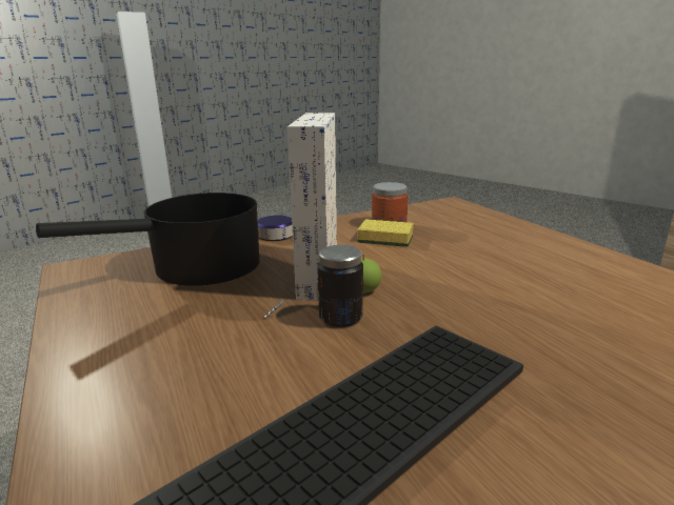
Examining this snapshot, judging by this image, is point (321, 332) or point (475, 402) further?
point (321, 332)

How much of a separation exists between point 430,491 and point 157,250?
0.604 meters

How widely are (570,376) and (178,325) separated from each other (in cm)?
53.1

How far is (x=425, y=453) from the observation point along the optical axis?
0.462 metres

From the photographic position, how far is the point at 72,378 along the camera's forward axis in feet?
1.922

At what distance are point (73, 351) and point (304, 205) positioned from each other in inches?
14.74

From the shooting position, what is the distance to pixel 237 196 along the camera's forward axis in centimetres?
95.3

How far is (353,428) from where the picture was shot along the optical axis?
0.474 metres

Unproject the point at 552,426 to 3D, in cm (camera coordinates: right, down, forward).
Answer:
(22.4, 18.2, 49.7)

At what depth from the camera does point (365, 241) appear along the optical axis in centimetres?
100.8

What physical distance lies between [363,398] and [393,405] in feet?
0.108

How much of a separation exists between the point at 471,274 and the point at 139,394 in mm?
573

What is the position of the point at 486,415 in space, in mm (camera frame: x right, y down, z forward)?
(161, 175, 515)

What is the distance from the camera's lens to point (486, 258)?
0.924 m

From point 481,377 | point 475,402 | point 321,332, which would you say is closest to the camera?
point 475,402

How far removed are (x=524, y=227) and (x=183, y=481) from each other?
3.001 ft

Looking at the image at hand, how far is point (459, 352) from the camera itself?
600 millimetres

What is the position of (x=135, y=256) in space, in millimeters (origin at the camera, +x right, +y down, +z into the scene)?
(-406, 7, 960)

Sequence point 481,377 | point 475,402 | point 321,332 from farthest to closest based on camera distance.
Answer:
point 321,332 → point 481,377 → point 475,402

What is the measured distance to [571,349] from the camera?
628 millimetres

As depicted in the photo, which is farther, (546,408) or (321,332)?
(321,332)

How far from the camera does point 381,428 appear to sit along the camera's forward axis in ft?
1.554
